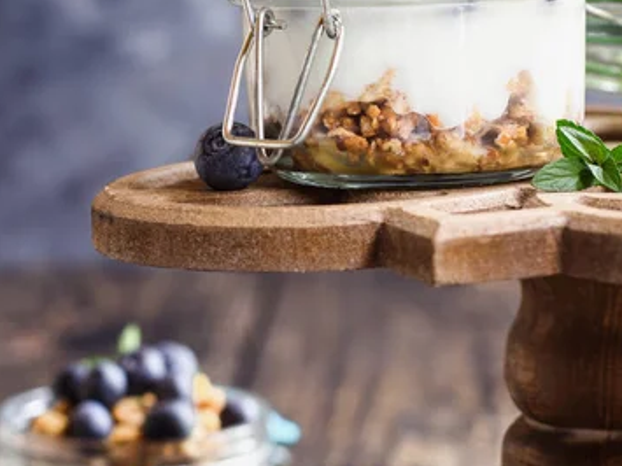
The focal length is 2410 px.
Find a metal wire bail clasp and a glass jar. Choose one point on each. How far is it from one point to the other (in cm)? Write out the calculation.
Metal wire bail clasp: at (256, 56), depth ≈ 62.2 cm
Glass jar: at (410, 48), depth ≈ 61.3 cm
Offset across the image ≈ 3.9 cm
Depth offset = 62.2 − 61.3 = 0.9 cm
Straight-line distance = √(offset across the image² + depth offset²) = √(3.9² + 0.9²) = 4.0 cm
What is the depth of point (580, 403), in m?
0.630
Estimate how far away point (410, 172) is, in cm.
61.9
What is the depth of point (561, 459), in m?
0.639
